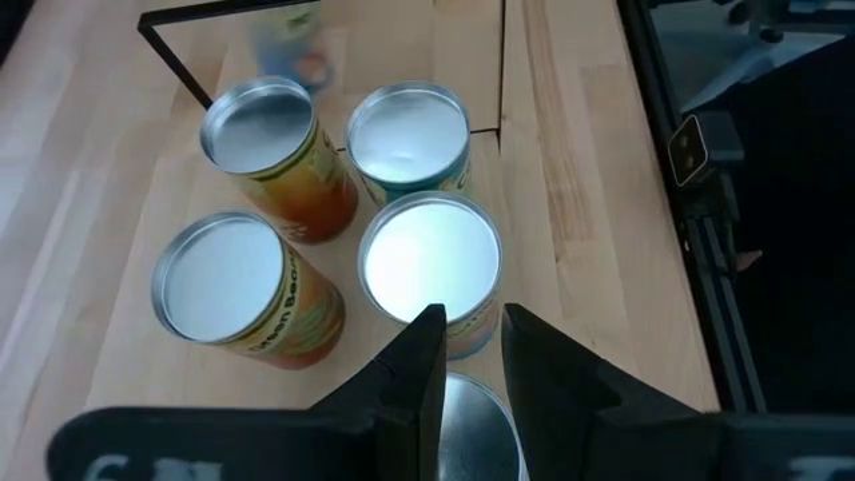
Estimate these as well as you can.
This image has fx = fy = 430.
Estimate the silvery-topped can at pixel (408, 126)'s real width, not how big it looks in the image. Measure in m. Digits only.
0.065
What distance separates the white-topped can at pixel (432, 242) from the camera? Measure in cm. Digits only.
20.8
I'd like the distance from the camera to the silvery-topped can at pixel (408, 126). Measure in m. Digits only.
0.237
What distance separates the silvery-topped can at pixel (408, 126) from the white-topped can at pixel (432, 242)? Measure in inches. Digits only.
2.8
